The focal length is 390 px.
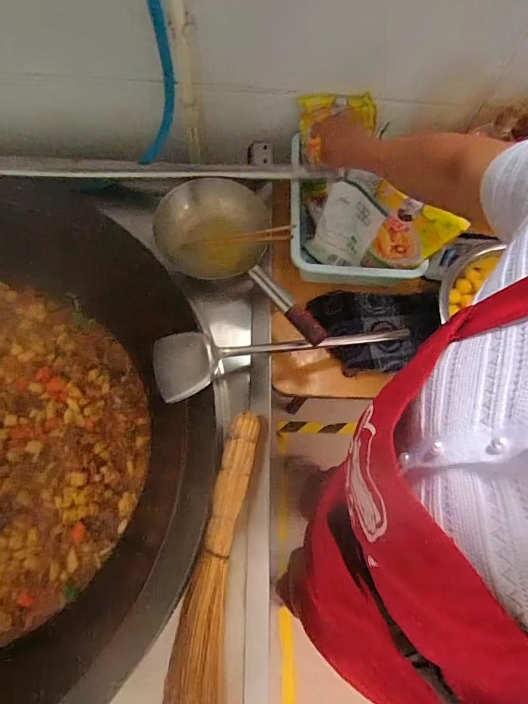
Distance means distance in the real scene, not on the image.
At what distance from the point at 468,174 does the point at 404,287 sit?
43.7cm

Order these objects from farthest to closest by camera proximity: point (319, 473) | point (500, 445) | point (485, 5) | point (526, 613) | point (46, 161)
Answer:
point (319, 473) > point (46, 161) > point (485, 5) > point (500, 445) > point (526, 613)

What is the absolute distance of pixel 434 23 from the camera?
0.70 metres

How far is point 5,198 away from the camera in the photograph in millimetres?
836

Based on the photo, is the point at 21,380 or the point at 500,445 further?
the point at 21,380

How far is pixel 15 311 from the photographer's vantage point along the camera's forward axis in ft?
2.97

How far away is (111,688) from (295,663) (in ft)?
3.00

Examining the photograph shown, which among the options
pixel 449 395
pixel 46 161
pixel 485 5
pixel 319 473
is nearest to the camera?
pixel 449 395

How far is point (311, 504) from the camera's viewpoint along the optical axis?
4.403 ft

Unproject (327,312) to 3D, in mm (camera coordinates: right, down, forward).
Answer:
(137, -85, 828)

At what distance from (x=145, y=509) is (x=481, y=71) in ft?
3.69

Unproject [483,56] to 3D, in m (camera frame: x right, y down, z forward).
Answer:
(0.437, -0.588, 0.767)

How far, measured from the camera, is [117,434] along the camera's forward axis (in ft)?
2.74

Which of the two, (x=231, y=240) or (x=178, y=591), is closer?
(x=178, y=591)

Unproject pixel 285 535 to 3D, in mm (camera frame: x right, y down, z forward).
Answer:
(71, 616, 1290)

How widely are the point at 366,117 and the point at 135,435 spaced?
2.849 feet

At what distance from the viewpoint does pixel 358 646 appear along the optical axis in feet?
1.53

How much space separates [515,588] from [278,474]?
4.207ft

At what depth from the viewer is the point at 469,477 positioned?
229 millimetres

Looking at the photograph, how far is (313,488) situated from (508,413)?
1.25 meters

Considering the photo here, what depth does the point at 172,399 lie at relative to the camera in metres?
0.65

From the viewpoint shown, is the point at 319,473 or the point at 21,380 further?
the point at 319,473

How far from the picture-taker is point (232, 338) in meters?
0.89
